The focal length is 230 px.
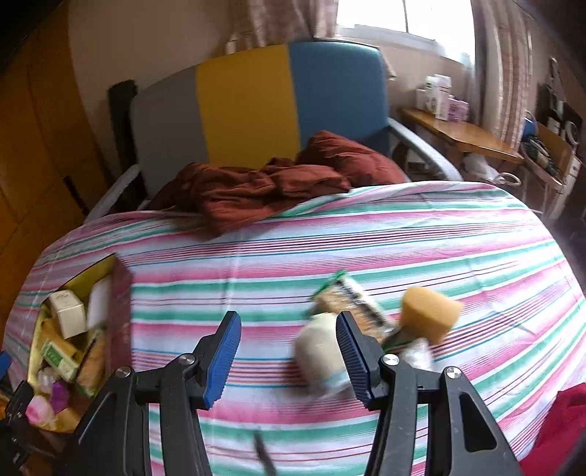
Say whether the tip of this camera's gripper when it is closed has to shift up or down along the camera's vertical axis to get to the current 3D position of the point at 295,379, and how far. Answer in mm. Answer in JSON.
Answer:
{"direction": "down", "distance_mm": 87}

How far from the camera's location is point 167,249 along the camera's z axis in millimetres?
351

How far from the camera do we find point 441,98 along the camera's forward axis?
671 mm

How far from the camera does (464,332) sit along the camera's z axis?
0.659 ft

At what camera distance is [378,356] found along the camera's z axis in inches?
3.04

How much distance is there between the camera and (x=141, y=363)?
0.710ft

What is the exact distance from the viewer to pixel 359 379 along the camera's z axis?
0.235 feet

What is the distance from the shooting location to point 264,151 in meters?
0.818

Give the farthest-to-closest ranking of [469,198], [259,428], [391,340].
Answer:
1. [469,198]
2. [391,340]
3. [259,428]

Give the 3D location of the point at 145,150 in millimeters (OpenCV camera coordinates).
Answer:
(-647, -479, 796)

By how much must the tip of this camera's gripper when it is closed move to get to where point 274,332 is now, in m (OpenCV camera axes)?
(-0.016, 0.049, 0.111)

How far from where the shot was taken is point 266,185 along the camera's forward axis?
0.372m

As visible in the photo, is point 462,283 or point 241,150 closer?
point 462,283

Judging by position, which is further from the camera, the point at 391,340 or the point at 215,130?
the point at 215,130

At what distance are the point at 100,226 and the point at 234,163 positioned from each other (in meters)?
0.572

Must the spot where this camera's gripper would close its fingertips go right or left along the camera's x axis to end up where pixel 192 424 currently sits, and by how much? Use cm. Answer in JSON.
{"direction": "left", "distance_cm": 2.9}

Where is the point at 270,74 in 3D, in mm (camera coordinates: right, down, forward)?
(-64, -676, 639)

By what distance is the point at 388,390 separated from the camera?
0.061 meters

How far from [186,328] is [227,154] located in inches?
30.30

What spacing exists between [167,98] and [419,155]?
39.03 inches

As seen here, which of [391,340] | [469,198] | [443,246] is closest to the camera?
[391,340]

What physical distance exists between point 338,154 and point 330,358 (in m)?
0.510

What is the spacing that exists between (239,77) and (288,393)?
0.949m

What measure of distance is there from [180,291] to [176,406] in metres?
0.265

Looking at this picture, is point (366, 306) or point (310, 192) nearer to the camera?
point (366, 306)

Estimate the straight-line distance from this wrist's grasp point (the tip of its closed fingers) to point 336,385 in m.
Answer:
0.090

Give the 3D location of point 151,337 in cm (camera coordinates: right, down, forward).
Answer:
(-17.9, 10.7, 24.2)
